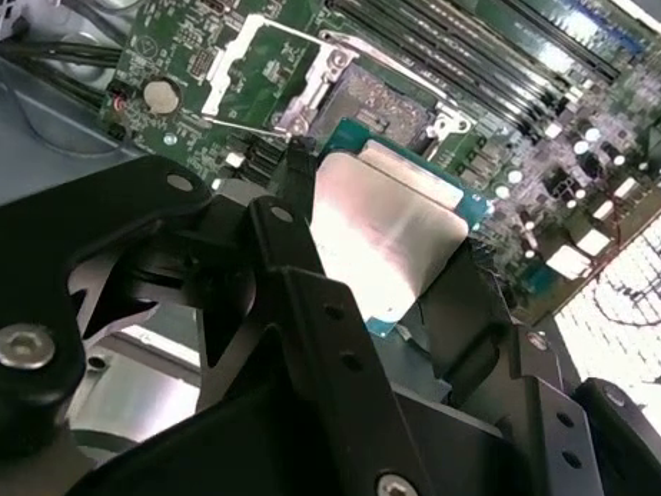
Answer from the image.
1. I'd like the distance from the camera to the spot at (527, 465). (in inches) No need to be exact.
3 in
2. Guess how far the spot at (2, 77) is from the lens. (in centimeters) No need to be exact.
34 cm
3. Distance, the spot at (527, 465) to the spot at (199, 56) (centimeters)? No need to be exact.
30 cm
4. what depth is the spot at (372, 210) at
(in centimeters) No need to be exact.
14 cm
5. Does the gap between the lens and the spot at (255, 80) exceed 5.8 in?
yes
